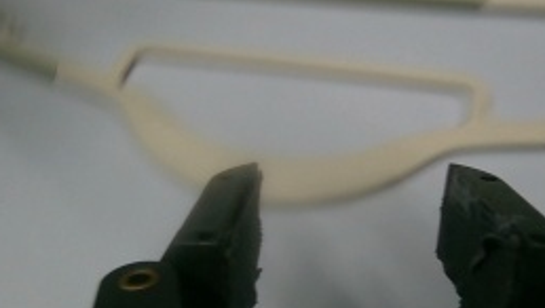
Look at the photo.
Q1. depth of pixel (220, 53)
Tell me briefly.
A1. From where the picture was taken, pixel (220, 53) is about 211 mm away.

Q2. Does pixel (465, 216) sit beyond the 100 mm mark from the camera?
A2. No.

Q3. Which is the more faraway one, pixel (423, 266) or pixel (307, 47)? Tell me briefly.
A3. For pixel (423, 266) versus pixel (307, 47), the deeper object is pixel (307, 47).

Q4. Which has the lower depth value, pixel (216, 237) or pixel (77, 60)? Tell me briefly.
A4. Of pixel (77, 60) and pixel (216, 237), the one nearer the lens is pixel (216, 237).

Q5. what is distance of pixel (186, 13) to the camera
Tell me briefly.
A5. From where the picture was taken, pixel (186, 13) is about 233 mm away.

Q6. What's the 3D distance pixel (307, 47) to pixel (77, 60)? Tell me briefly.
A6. The distance of pixel (307, 47) from pixel (77, 60) is about 107 mm.

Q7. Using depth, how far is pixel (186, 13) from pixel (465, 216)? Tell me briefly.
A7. The vector from pixel (186, 13) to pixel (465, 216) has a length of 185 mm.

